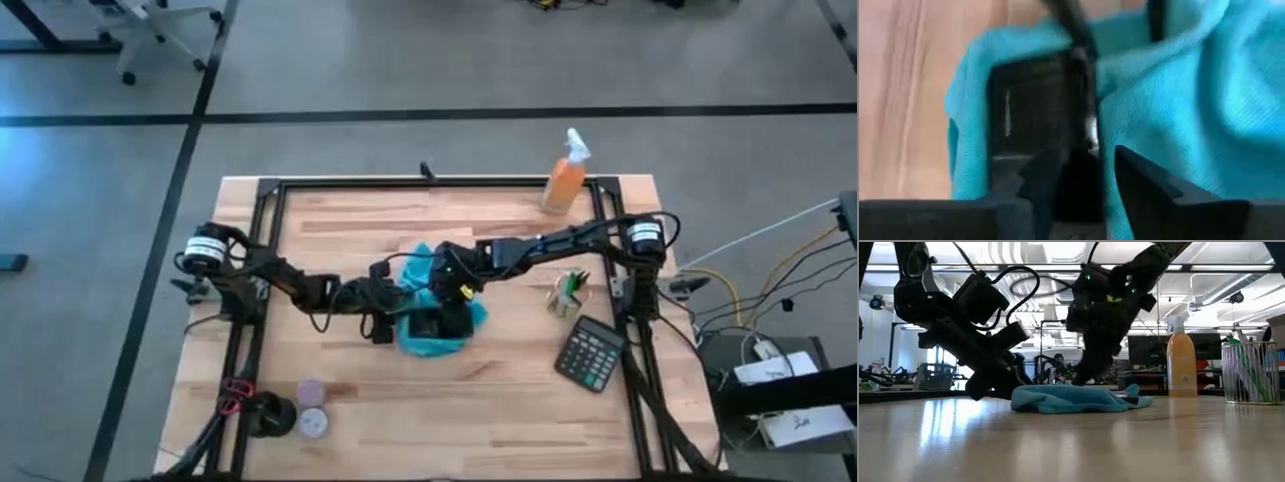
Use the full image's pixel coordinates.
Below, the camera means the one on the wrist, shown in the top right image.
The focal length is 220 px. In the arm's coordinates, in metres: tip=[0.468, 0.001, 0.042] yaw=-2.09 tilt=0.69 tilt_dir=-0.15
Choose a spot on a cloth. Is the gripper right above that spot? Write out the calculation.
Cloth: at (1192, 100)
Spot straight below the gripper: (1095, 159)
Offset right in the picture ≈ 0.052 m
Offset up in the picture ≈ 0.031 m
Picture right, in the arm's axes = (cos(yaw), sin(yaw)) = (cos(-2.09), sin(-2.09)) = (-0.496, -0.868)
Picture up, in the arm's axes = (-sin(yaw), cos(yaw)) = (0.868, -0.496)
Move = offset right * picture right + offset up * picture up = 0.052 * (-0.496, -0.868) + 0.031 * (0.868, -0.496) = (0.001, -0.061) m
Goal = tip + move = (0.468, 0.001) + (0.001, -0.061) = (0.469, -0.060) m
Distance to move = sqrt(0.001^2 + (-0.061)^2) = 0.061 m
Lined up (within 0.02 m)? 0.061 >= 0.02, so no
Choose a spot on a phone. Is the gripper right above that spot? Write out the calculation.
Phone: at (1028, 106)
Spot straight below the gripper: (1095, 159)
Offset right in the picture ≈ -0.038 m
Offset up in the picture ≈ 0.032 m
Picture right, in the arm's axes = (cos(yaw), sin(yaw)) = (cos(-2.09), sin(-2.09)) = (-0.496, -0.868)
Picture up, in the arm's axes = (-sin(yaw), cos(yaw)) = (0.868, -0.496)
Move = offset right * picture right + offset up * picture up = -0.038 * (-0.496, -0.868) + 0.032 * (0.868, -0.496) = (0.047, 0.017) m
Goal = tip + move = (0.468, 0.001) + (0.047, 0.017) = (0.515, 0.018) m
Distance to move = sqrt(0.047^2 + 0.017^2) = 0.050 m
Lined up (within 0.02 m)? 0.050 >= 0.02, so no
